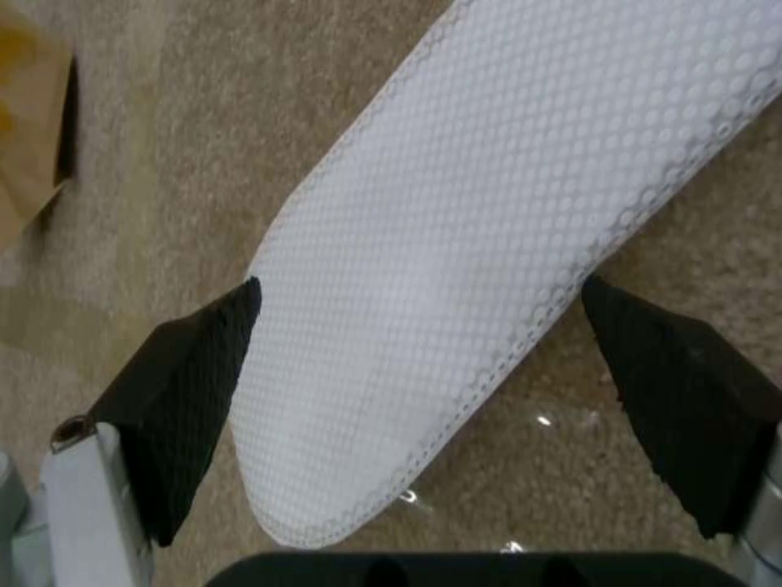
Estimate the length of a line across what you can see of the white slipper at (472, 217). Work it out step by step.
True size ≈ 10.0 cm
Endpoints: (362, 112), (567, 307)
Size in pixels = √((567 − 362)² + (307 − 112)²) = 283 px
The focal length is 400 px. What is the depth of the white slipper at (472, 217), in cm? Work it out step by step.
Distance = focal length × true size ÷ size in pixels = 400 × 10.0 ÷ 283 = 14.1 cm
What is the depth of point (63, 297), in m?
0.315
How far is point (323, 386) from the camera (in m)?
0.169
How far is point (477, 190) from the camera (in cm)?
14.0
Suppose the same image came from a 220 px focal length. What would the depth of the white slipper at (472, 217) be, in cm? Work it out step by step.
Distance = focal length × true size ÷ size in pixels = 220 × 10.0 ÷ 283 = 7.8 cm
